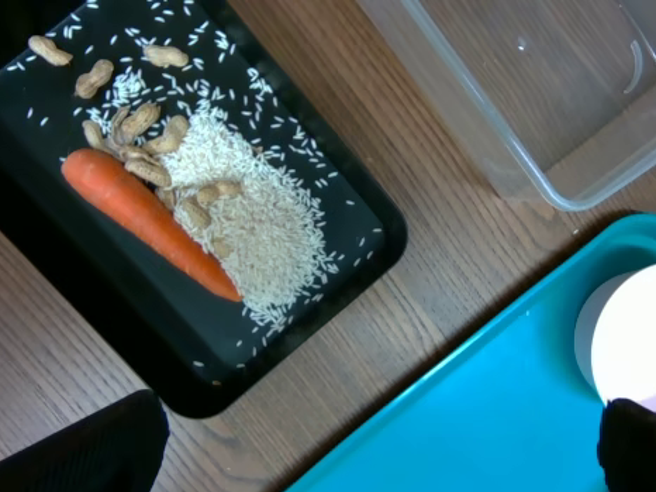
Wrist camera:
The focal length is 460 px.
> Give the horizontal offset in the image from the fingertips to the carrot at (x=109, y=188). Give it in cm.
16.9 left
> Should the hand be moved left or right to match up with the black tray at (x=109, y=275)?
left
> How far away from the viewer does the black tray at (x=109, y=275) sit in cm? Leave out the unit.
30.5
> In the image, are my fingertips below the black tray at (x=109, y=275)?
yes
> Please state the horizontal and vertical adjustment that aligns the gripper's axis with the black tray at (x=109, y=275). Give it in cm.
18.5 left and 7.5 down
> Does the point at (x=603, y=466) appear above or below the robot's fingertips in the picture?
below
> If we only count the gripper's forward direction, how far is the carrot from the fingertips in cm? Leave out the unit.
19.8
